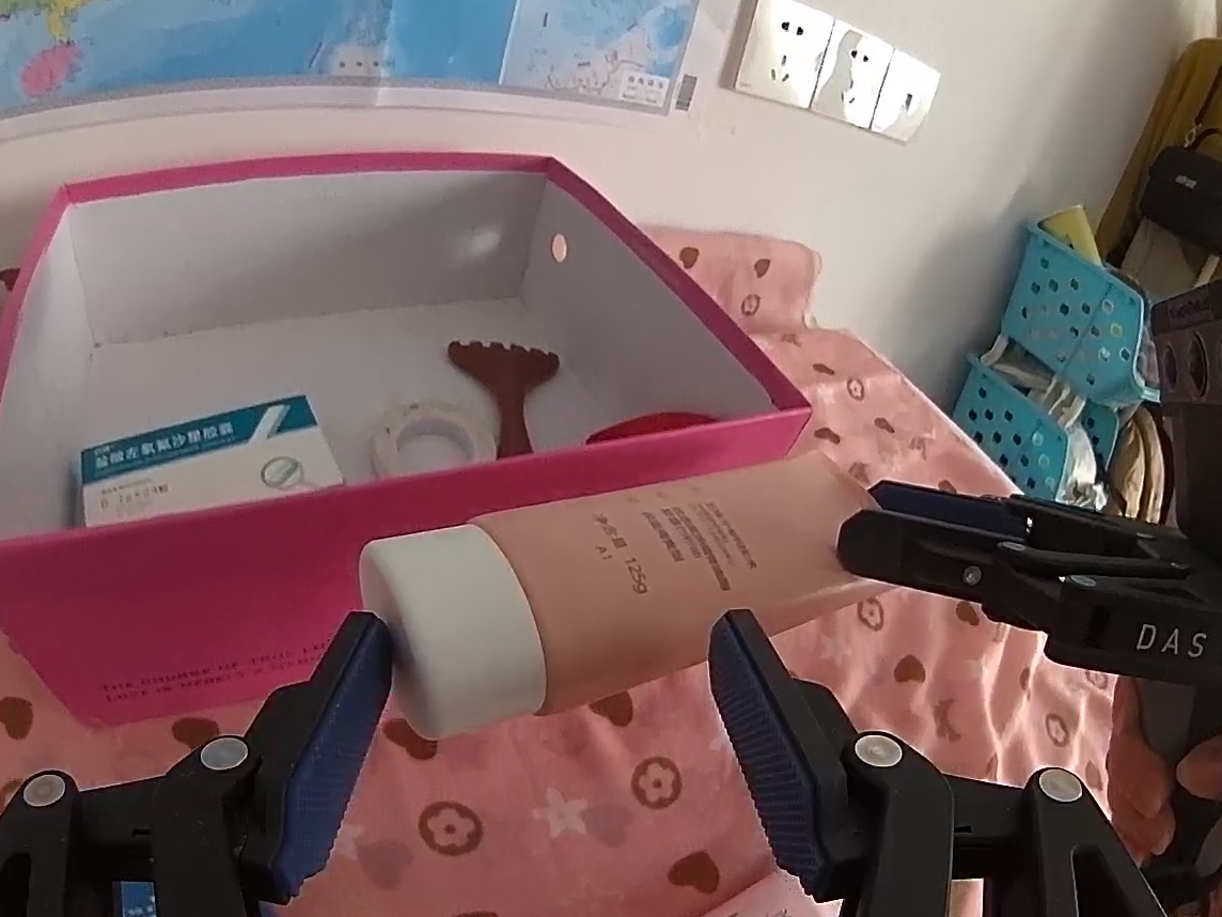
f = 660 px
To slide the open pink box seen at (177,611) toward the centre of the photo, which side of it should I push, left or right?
Left.
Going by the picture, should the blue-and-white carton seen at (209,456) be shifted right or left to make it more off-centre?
Left.
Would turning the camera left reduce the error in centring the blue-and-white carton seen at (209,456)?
Yes.
